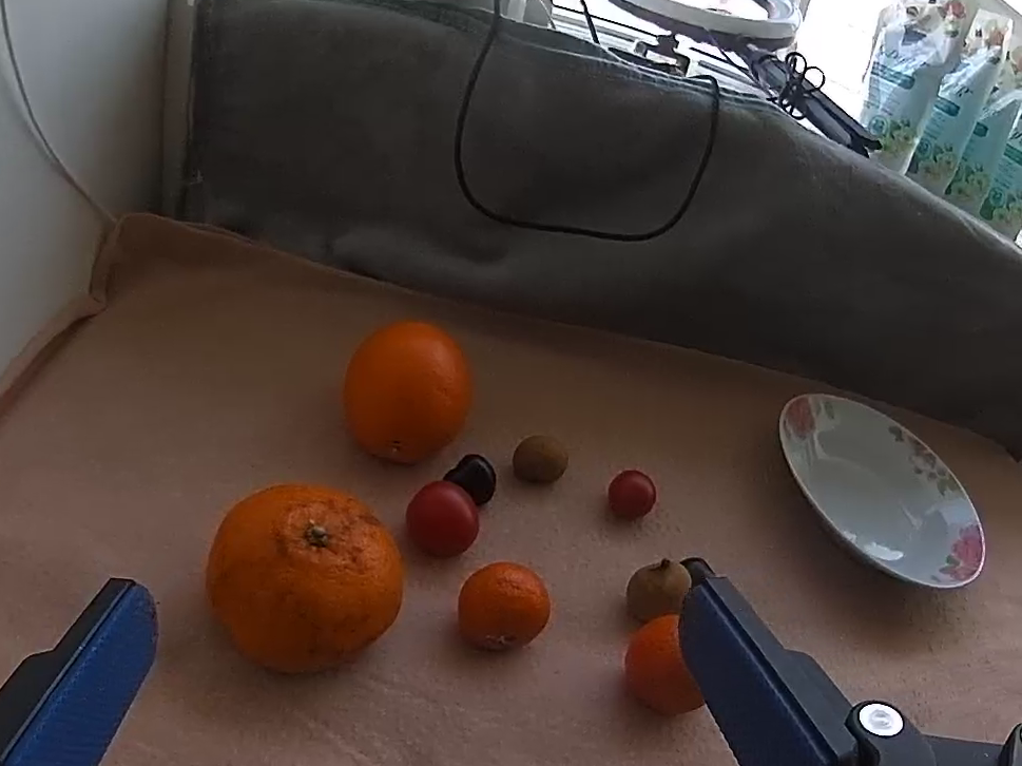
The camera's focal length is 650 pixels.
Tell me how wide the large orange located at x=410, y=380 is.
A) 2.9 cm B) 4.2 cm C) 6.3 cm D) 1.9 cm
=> C)
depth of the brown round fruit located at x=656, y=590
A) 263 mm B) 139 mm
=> A)
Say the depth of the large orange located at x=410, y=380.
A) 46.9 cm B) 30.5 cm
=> B)
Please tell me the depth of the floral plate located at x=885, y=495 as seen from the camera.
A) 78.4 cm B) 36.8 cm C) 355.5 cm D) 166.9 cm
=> B)
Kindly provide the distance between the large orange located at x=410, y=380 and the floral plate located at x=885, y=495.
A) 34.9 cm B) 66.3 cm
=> A)
